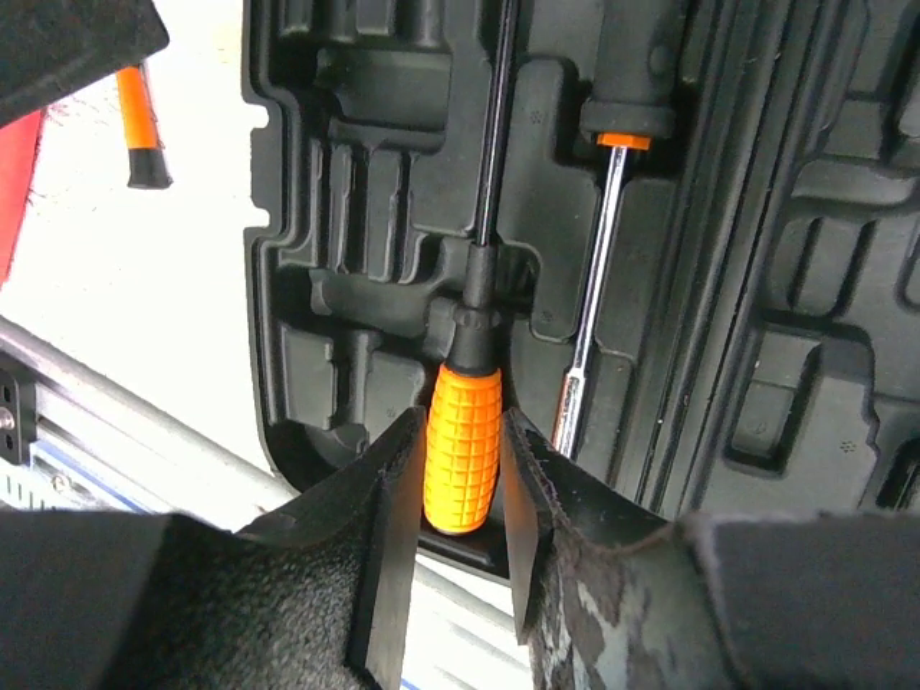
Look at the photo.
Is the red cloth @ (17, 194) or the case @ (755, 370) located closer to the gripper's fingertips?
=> The case
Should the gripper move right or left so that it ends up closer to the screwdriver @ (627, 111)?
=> Right
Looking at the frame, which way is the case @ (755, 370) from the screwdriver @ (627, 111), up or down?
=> Down
